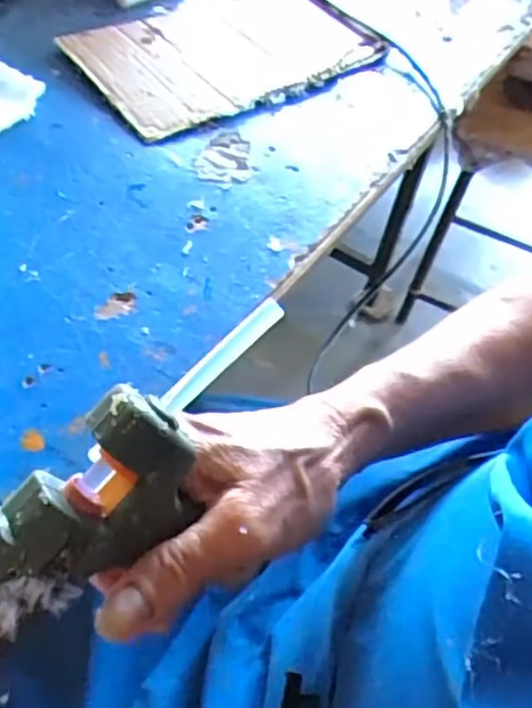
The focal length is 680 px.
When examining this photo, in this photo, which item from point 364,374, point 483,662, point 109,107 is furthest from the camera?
point 109,107

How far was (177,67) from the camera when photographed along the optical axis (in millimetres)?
524

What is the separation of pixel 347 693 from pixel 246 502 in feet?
0.264

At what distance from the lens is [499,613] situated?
0.169m

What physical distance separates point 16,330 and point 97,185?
130 mm

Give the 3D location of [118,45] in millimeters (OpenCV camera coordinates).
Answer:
(-120, -251, 535)

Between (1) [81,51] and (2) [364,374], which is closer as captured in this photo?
(2) [364,374]

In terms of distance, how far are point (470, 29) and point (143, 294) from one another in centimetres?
45.1

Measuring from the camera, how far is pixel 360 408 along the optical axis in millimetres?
275

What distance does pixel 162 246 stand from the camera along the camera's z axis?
0.404 meters

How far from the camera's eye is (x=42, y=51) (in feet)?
1.709

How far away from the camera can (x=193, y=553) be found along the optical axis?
22.5cm

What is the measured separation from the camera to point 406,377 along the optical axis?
0.959ft

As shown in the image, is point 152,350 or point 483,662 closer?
point 483,662

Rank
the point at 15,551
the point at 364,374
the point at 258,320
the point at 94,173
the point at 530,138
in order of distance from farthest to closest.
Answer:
the point at 530,138 → the point at 94,173 → the point at 364,374 → the point at 258,320 → the point at 15,551

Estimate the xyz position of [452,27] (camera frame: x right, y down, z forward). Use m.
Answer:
(0.171, -0.301, 0.627)

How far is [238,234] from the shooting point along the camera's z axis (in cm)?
42.2

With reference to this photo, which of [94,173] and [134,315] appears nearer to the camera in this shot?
[134,315]

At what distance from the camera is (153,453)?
0.692ft

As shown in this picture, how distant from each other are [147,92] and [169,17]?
124mm

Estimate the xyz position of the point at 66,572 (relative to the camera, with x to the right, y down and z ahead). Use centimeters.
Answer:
(-6.2, 6.8, 20.8)

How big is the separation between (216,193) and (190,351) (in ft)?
0.442

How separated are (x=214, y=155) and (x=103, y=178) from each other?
0.080 meters
